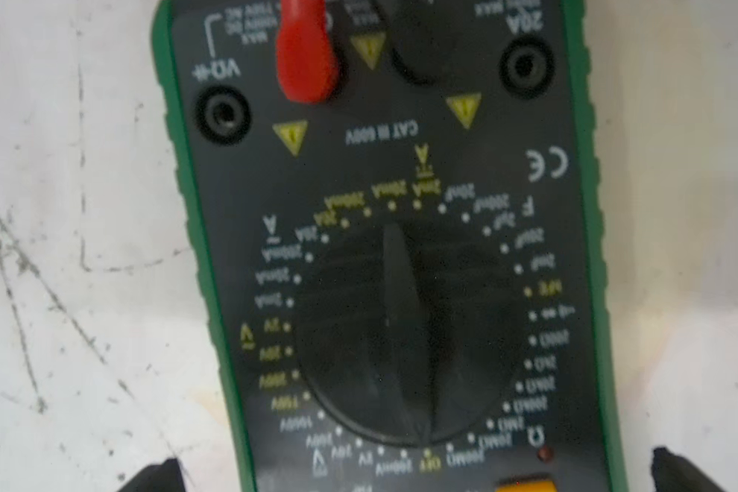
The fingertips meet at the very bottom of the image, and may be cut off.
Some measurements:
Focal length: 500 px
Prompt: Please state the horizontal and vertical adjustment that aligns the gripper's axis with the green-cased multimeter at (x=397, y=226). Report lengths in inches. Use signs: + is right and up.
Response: (-0.1, 1.7)

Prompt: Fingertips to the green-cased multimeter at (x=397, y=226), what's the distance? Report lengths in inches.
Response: 1.8

